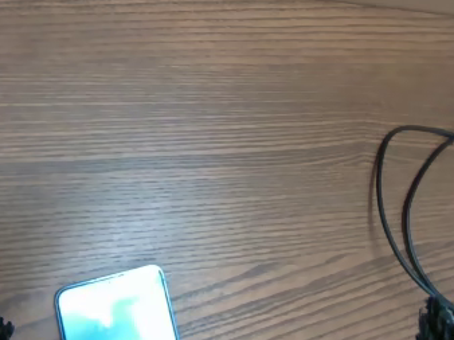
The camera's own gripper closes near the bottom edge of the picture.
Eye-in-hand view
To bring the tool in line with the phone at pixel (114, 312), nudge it left.
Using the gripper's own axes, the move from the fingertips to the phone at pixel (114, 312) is 7.0 cm to the left, 14.8 cm down and 15.7 cm forward.
